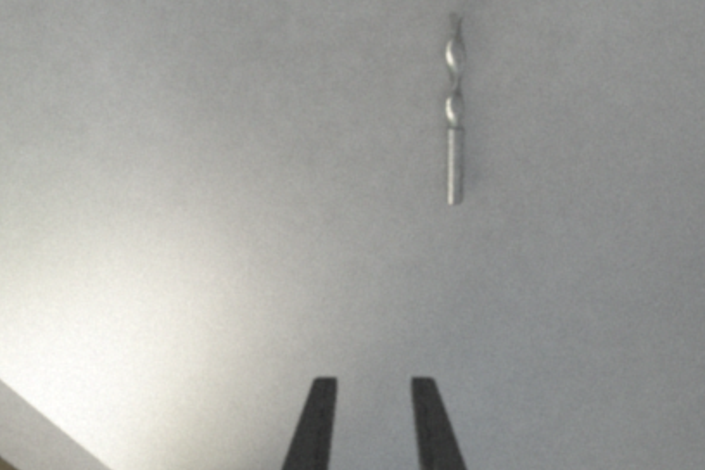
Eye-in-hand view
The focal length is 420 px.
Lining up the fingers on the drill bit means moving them 32 mm to the right and 55 mm up.
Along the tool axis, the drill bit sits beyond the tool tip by 97 mm.
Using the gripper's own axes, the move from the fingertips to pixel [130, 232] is 119 mm to the left, 1 mm up and 110 mm forward.
